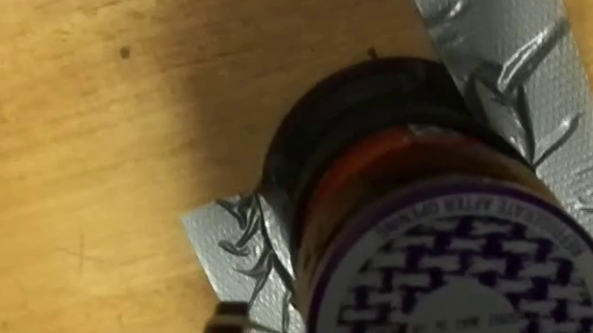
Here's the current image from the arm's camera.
Guess how far the upright lidded jar located at 453,283 is from the lens.
Answer: 13.3 centimetres
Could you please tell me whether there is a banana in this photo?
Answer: No, there is no banana in view.
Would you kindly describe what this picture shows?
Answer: A jar with a purple and white patterned lid is seen from above, next to a dark round object and strips of silver tape on a wooden surface.
Camera distance of the spot at 579,305?
Answer: 13.3 centimetres
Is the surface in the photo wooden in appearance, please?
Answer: Yes, it looks wooden.
50 centimetres: is the spot at 148,96 farther than that from the camera? True or false?
Answer: False
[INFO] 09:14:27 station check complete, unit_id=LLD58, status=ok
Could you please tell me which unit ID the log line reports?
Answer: The unit ID reported is LLD58.
